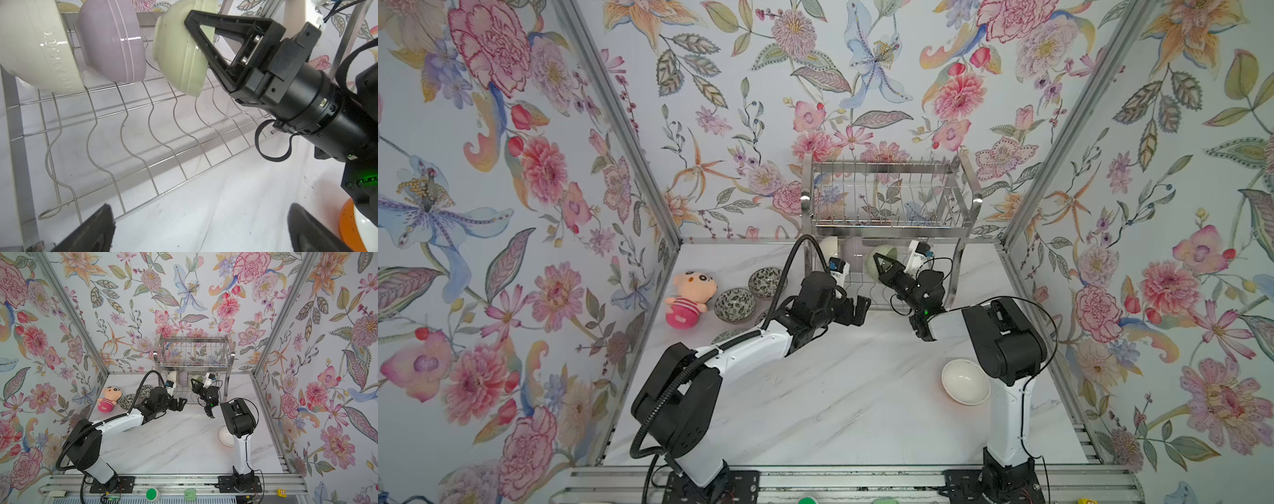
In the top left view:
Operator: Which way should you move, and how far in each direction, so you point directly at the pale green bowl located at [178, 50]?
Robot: Correction is 0.022 meters to the left and 0.059 meters up.
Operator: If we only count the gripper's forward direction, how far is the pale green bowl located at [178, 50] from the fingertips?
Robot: Around 0.135 meters to go.
